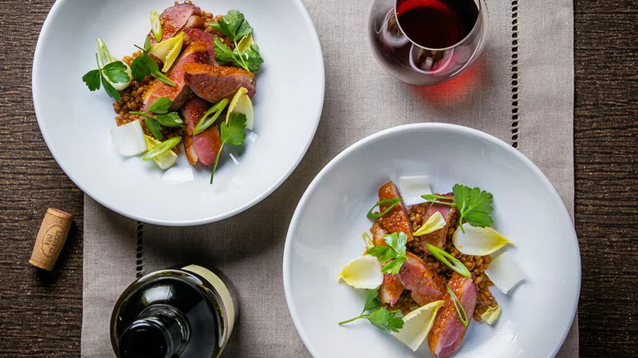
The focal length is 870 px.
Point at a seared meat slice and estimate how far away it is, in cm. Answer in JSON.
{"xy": [217, 81], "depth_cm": 62.1}
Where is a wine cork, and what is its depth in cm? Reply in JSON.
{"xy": [51, 239], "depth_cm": 65.7}
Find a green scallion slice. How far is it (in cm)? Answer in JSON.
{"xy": [448, 260], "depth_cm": 62.5}
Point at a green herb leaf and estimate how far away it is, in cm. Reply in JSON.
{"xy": [231, 135], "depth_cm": 62.5}
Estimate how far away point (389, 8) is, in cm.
60.5
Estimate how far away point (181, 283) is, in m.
0.585
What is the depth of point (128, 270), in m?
0.661
